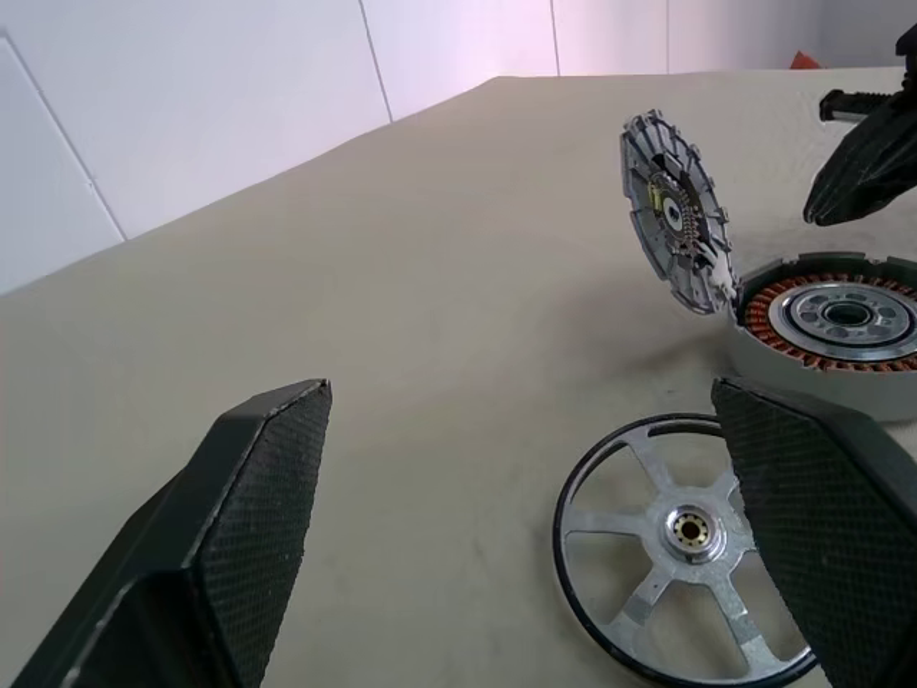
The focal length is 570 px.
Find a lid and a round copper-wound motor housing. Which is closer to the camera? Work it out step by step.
Lid: at (679, 218), depth ≈ 23.8 cm
Round copper-wound motor housing: at (864, 376), depth ≈ 20.6 cm
Depths: 20.6 < 23.8
Answer: round copper-wound motor housing
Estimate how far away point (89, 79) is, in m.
0.502
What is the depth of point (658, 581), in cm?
16.9
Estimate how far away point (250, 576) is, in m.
0.068
